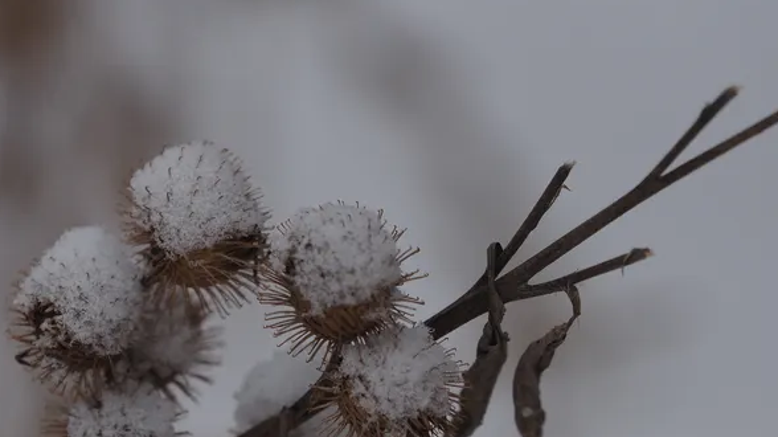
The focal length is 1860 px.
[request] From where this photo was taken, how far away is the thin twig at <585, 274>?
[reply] The thin twig at <585, 274> appears at a camera distance of 27.1 centimetres.
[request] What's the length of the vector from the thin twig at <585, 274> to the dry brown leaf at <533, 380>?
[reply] The dry brown leaf at <533, 380> lies at a distance from the thin twig at <585, 274> of about 2.3 centimetres.
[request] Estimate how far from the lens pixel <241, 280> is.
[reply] Pixel <241, 280> sits 29.2 centimetres from the camera.
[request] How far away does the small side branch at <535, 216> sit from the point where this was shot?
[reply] The camera is separated from the small side branch at <535, 216> by 27.0 centimetres.
